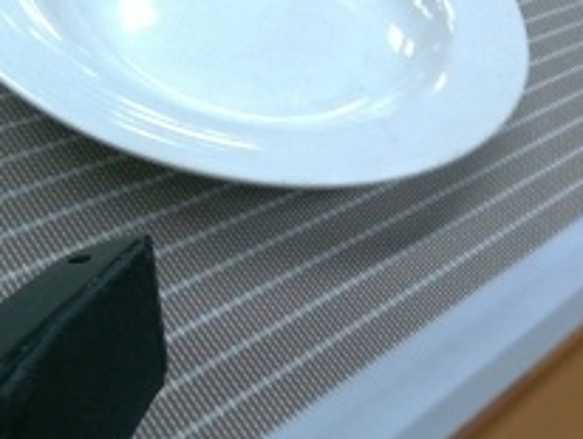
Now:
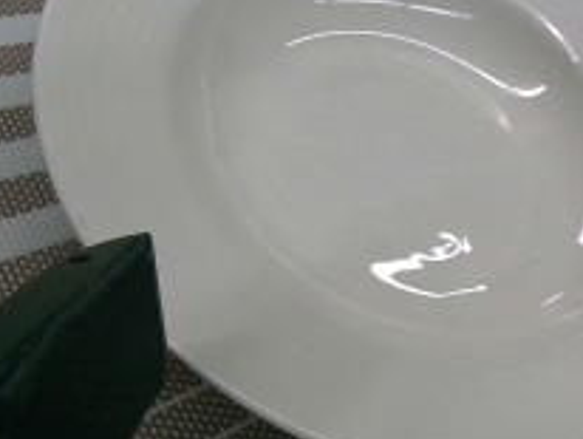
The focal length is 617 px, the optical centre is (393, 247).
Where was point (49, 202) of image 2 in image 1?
out of view
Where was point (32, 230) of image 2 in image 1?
out of view
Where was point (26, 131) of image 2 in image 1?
out of view
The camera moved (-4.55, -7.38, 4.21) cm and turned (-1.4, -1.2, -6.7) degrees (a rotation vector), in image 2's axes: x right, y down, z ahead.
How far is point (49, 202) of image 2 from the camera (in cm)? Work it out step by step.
Same point in image 1: out of view, so can't triangulate
Depth ~ 16.0 cm
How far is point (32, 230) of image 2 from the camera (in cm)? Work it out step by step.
Same point in image 1: out of view, so can't triangulate
Depth ~ 15.5 cm
